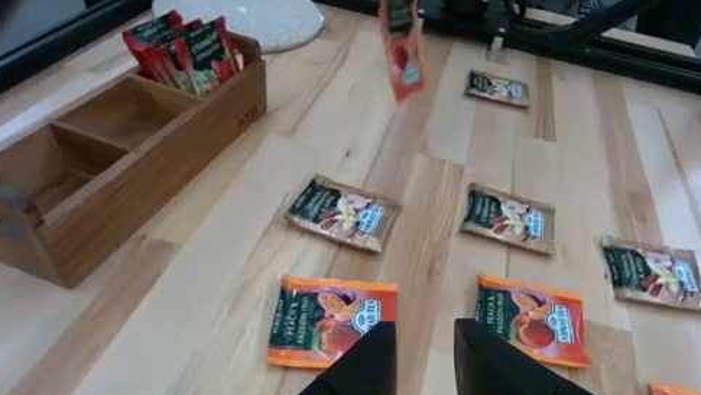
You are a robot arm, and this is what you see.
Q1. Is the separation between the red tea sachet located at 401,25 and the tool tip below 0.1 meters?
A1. Nope.

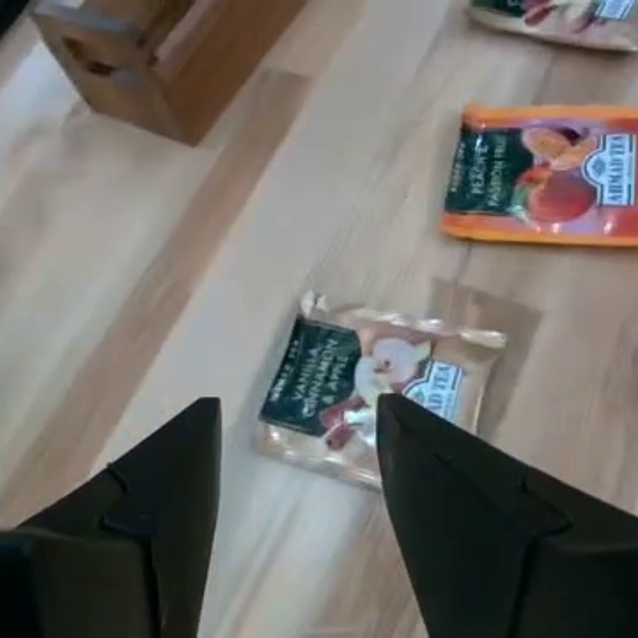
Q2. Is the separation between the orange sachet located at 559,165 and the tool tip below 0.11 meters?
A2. Nope.

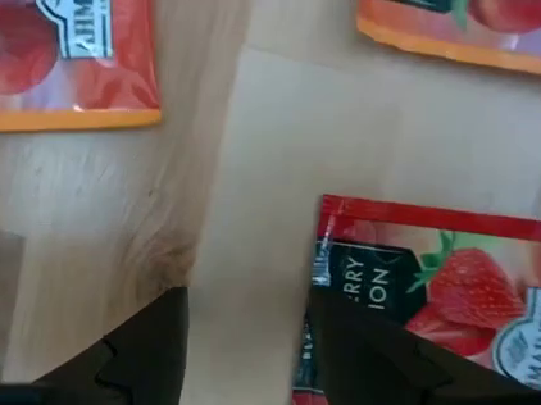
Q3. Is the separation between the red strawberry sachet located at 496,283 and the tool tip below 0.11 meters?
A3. Yep.

